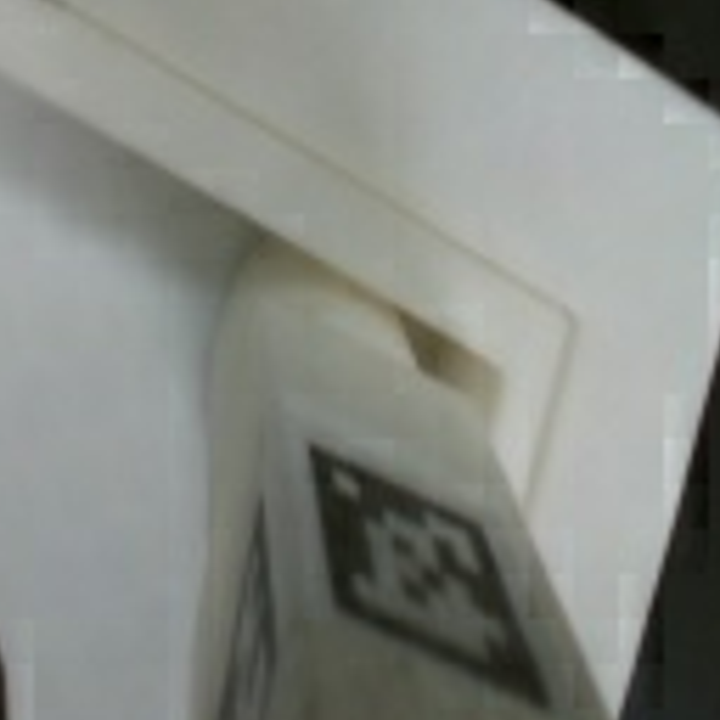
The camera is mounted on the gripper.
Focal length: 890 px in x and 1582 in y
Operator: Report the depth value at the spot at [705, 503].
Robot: 16.6 cm.
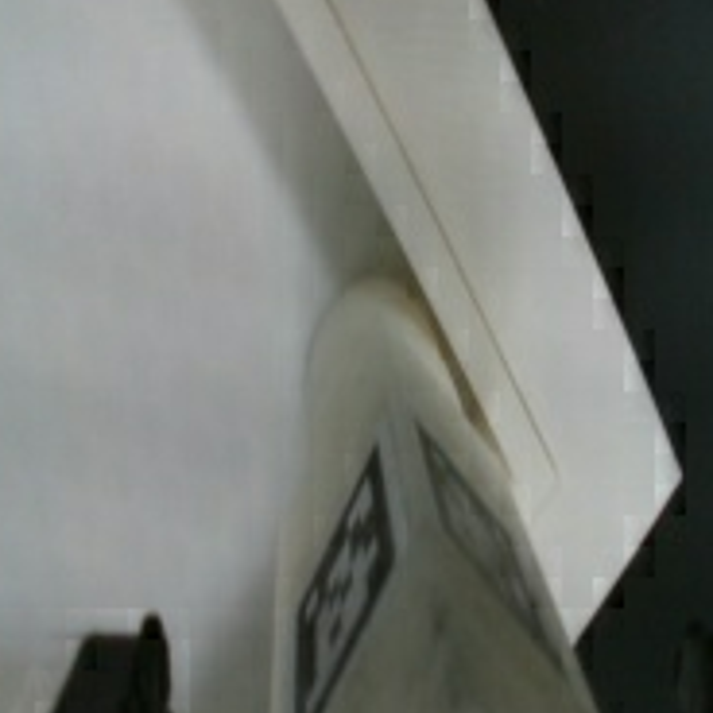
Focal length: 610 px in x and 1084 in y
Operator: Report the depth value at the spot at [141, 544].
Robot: 15.0 cm.
